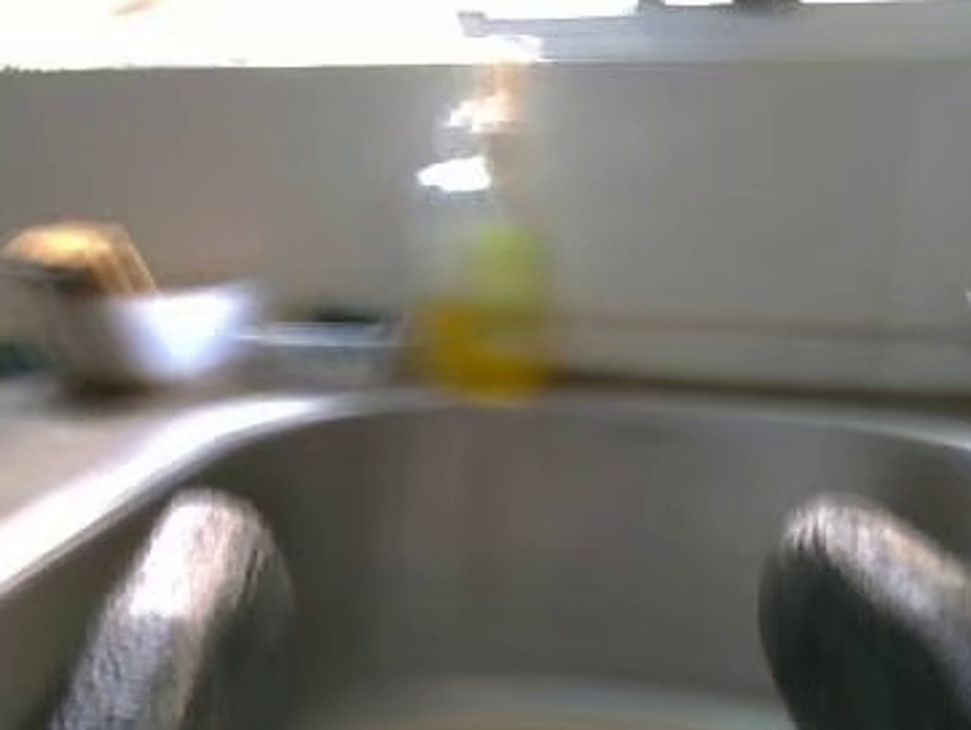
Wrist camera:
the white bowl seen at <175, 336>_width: 0.053m.
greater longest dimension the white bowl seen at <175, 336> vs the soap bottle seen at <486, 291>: The soap bottle.
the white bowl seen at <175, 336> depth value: 0.616m.
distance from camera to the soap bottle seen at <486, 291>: 0.605m.
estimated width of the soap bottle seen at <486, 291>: 0.068m.
